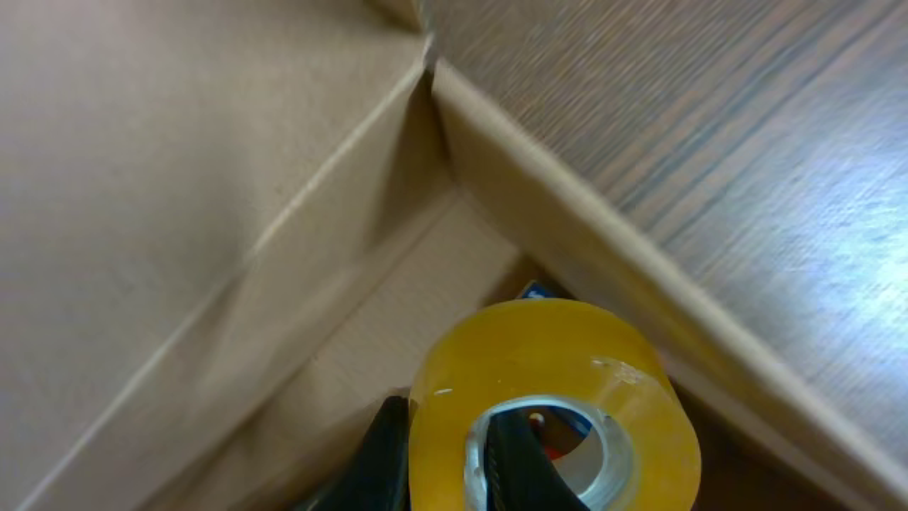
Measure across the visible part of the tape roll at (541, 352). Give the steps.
True size: about 4.8 cm
Edge pixels: (412, 404), (678, 404)
Apparent size = 678 - 412 = 266 px
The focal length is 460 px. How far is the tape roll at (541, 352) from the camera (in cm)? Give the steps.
Distance from the camera = focal length * true size / apparent size = 460 * 4.8 / 266 = 8.3 cm
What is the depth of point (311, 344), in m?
0.167
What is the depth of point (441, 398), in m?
0.078
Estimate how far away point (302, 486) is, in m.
0.174
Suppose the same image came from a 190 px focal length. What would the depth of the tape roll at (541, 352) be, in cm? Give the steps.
Distance from the camera = focal length * true size / apparent size = 190 * 4.8 / 266 = 3.4 cm
